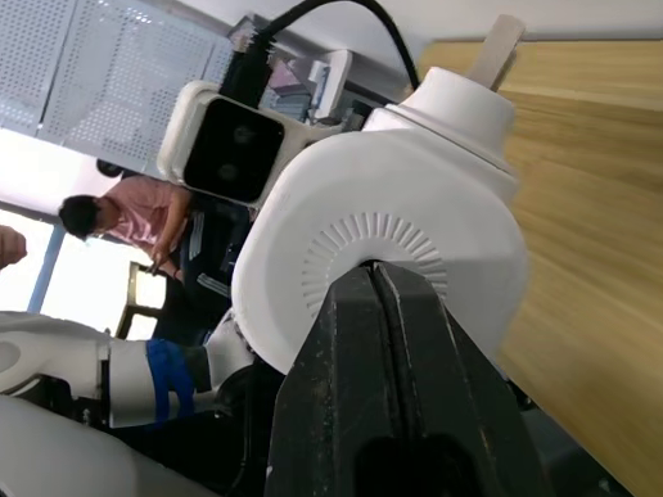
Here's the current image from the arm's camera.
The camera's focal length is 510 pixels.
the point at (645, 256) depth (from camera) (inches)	14
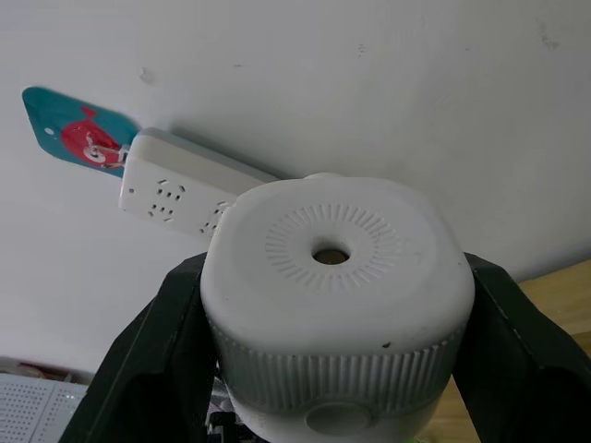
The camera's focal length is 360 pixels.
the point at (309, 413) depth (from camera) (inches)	3
